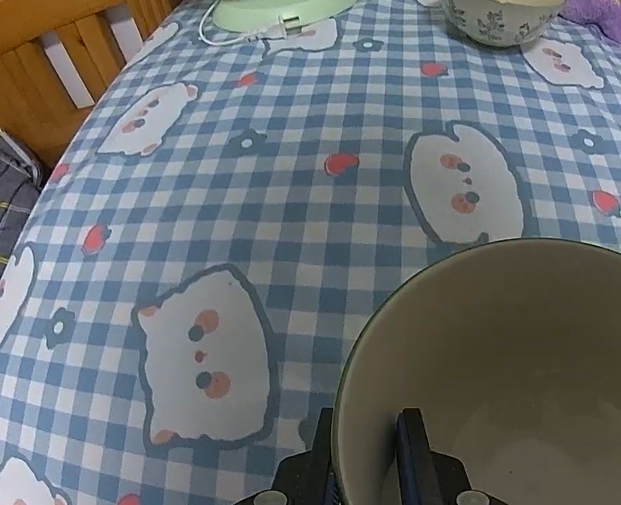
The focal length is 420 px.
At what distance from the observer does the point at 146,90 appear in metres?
0.382

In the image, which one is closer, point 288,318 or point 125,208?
point 288,318

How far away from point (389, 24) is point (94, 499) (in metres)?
0.474

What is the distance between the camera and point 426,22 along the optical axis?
0.388 meters

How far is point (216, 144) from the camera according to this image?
31.5 cm

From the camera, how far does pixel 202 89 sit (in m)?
0.363

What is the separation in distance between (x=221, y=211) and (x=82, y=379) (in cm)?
14.0

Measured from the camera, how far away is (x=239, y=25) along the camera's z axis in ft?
1.379

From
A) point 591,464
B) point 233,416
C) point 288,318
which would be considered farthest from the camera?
point 288,318

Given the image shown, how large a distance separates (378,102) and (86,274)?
251 millimetres

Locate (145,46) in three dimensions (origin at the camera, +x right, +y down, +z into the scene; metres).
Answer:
(-0.206, -0.254, 0.444)

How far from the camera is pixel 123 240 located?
27.6cm

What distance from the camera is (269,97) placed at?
1.113 ft

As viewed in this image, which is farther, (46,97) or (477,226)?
(46,97)

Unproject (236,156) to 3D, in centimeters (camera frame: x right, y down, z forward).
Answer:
(-5.5, -7.2, 30.4)

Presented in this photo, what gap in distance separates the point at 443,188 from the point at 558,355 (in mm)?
154

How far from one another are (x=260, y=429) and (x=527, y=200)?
0.703ft

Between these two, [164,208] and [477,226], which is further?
[164,208]

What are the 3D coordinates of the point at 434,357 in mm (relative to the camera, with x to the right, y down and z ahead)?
(38, 32, 124)

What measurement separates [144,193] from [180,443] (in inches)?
7.19

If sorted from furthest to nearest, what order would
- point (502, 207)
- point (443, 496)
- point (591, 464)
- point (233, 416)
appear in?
point (502, 207) → point (233, 416) → point (591, 464) → point (443, 496)

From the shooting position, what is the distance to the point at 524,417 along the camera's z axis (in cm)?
12.7

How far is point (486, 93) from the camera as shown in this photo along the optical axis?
313 mm
